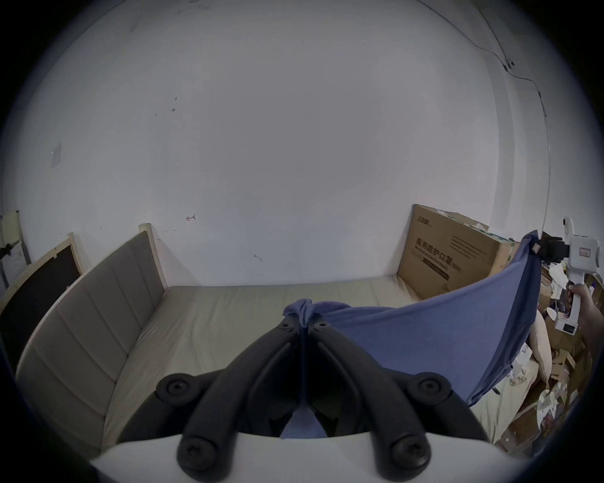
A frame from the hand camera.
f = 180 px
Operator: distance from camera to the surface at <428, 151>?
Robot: 32.9 in
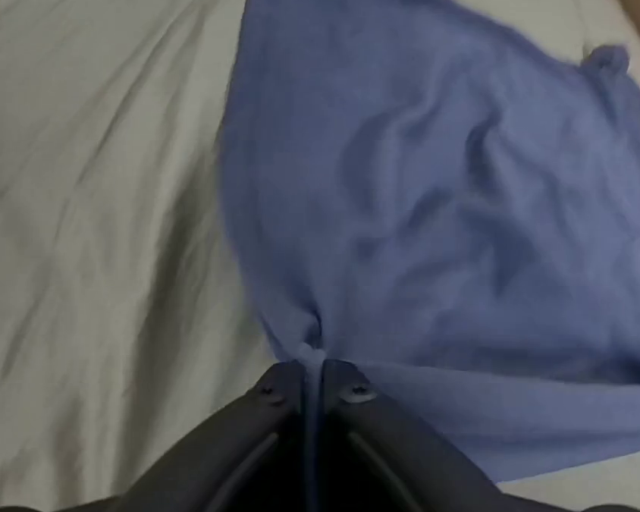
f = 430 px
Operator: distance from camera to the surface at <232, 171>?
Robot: 9.1 in
